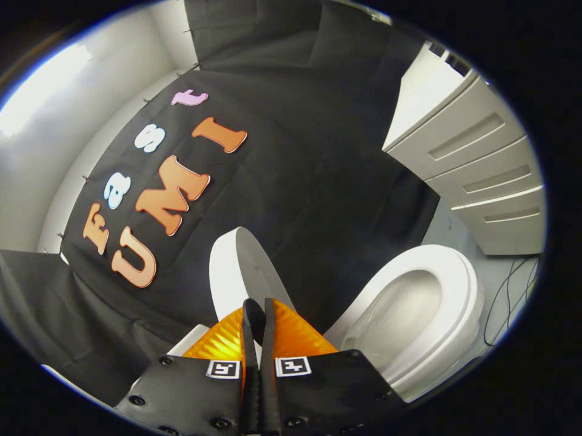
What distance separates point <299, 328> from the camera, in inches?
The camera is 4.1 in from point <299, 328>.
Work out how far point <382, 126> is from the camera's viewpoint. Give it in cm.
91.9 cm.
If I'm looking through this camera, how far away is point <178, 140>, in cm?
Estimated at 92.5 cm.
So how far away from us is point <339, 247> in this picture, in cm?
Around 89.3 cm.
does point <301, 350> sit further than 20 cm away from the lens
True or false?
false
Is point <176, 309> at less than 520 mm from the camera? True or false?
false
